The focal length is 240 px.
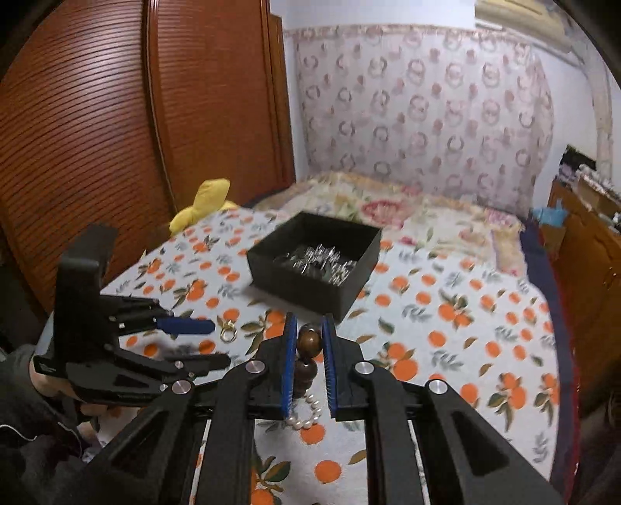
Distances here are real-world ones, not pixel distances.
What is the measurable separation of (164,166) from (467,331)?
3.331 ft

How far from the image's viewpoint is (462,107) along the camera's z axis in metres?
1.29

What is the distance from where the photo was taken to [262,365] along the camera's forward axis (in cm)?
7.9

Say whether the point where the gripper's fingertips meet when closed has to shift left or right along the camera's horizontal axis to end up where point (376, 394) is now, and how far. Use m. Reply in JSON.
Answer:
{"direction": "right", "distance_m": 0.020}

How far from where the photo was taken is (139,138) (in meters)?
0.64

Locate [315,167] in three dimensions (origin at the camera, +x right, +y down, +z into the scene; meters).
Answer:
(0.069, -0.968, 2.310)

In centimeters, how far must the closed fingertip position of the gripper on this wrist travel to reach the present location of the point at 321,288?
11.3

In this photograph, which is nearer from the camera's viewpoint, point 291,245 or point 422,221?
point 291,245

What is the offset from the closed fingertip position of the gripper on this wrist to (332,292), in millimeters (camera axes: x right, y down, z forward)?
(22, -7, 105)

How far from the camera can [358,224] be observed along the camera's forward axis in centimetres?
31.9

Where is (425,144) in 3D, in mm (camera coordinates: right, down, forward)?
(972, -980, 1652)

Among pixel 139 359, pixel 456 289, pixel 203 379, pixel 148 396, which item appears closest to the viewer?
pixel 148 396

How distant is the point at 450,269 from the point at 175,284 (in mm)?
420

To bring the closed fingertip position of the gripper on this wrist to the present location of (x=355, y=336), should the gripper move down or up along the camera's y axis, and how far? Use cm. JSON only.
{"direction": "down", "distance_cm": 4.2}

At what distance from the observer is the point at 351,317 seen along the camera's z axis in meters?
0.26

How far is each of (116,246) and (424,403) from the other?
988mm

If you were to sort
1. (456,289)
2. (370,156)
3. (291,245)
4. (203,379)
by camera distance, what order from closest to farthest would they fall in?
(203,379) < (456,289) < (291,245) < (370,156)

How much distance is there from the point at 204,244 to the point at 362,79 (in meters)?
2.02

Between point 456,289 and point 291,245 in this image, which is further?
point 291,245

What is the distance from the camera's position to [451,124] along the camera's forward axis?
143.3 centimetres

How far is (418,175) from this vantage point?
72.18 inches

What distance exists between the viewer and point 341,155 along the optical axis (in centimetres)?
209.9

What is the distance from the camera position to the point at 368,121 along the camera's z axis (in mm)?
1780

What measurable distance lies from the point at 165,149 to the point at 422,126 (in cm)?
184.4

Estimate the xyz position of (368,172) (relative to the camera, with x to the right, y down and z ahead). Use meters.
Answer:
(0.548, -0.830, 2.066)

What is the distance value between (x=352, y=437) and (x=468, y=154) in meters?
2.10

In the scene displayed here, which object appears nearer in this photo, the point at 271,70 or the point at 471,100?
the point at 271,70
